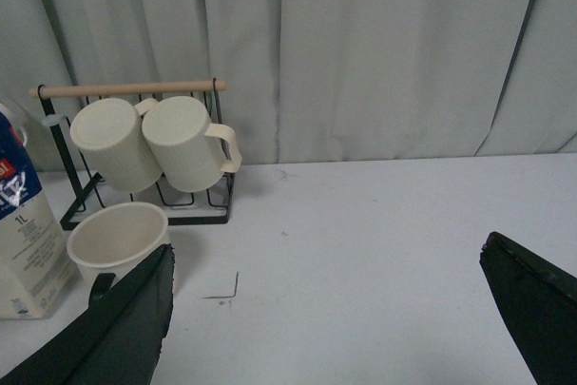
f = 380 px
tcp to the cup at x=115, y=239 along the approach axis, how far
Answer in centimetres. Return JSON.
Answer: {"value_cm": 24.2}
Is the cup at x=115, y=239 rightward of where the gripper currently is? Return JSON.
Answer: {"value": false}
